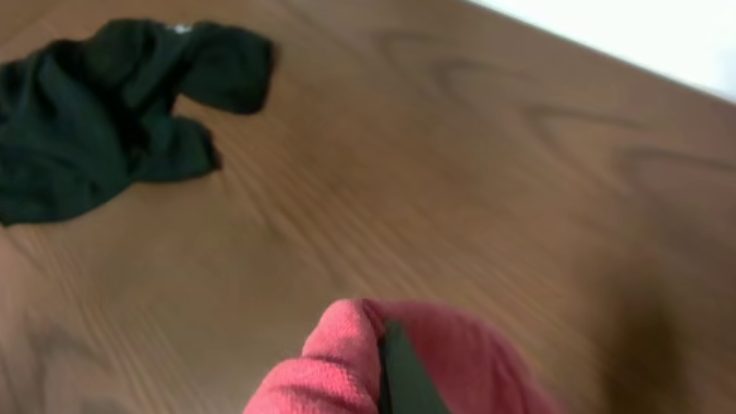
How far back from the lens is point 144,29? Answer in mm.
620

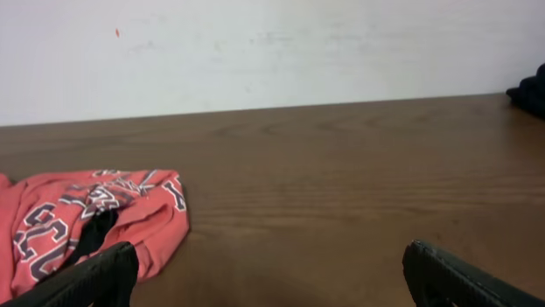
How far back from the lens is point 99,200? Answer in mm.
296

